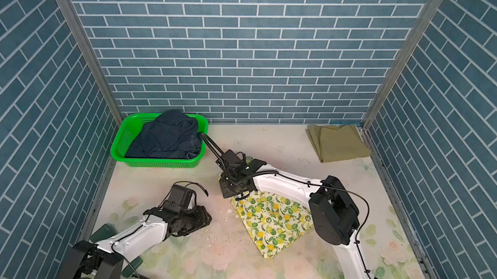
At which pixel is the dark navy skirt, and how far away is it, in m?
(174, 134), 1.109 m
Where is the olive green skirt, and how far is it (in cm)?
(342, 142), 115.4 cm
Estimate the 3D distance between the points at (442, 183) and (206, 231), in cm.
79.2
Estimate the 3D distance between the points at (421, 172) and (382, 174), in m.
0.212
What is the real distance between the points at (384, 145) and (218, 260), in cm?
87.3
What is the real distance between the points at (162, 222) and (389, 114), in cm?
103.2
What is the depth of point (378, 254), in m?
0.852
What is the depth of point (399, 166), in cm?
103.7
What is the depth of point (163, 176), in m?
1.046
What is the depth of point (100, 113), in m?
1.101
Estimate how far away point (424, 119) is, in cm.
90.0
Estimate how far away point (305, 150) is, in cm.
114.7
